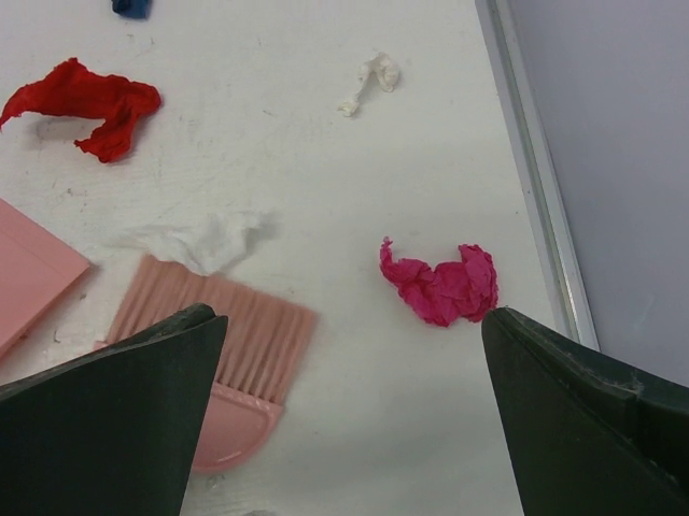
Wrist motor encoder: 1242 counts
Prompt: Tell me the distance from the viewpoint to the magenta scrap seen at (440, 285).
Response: 30 cm

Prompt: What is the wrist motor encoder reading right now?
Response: 1242 counts

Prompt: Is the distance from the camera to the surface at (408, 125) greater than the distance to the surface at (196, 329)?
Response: yes

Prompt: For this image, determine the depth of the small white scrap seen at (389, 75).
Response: 35 cm

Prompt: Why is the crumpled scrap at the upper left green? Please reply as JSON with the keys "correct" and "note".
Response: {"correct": false, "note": "The crumpled scrap at the upper left is red, not green."}

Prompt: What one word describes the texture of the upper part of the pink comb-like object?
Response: Ridged

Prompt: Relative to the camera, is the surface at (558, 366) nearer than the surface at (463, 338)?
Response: yes

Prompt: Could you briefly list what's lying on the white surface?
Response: Colourful crumpled scraps, white scraps, pink plastic pieces

